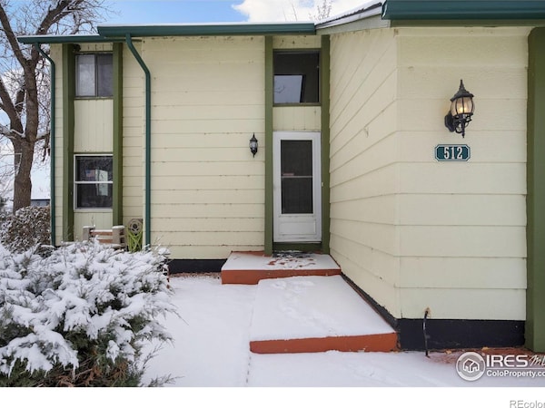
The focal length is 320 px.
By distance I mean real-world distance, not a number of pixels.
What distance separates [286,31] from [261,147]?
5.78ft

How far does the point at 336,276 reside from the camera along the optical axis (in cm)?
404

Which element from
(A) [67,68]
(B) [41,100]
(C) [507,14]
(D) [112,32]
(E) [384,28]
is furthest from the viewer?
(B) [41,100]

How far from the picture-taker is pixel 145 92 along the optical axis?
16.6 ft

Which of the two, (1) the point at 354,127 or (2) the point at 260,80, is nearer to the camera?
(1) the point at 354,127

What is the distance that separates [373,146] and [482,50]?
1.08 metres

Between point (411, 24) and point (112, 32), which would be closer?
point (411, 24)

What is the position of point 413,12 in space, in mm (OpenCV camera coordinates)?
(942, -1279, 2094)

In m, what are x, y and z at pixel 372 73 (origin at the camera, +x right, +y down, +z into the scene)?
(0.94, -1.21, 2.93)

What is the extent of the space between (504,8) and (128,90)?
18.8ft

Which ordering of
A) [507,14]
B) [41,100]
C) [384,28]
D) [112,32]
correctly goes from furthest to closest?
1. [41,100]
2. [112,32]
3. [384,28]
4. [507,14]

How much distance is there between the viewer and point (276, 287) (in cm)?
368

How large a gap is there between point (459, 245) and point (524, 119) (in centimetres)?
110

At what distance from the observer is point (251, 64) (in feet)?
16.8

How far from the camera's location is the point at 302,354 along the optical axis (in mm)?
2428

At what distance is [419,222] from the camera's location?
2473 millimetres

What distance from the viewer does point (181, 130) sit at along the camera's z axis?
5140 millimetres

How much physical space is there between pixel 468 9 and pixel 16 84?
1268cm

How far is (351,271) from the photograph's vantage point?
3668 millimetres

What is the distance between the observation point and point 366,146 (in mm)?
3117

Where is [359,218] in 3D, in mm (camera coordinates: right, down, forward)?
(936, 152, 3393)

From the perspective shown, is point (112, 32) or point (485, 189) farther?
point (112, 32)

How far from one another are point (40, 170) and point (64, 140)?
7.01 metres
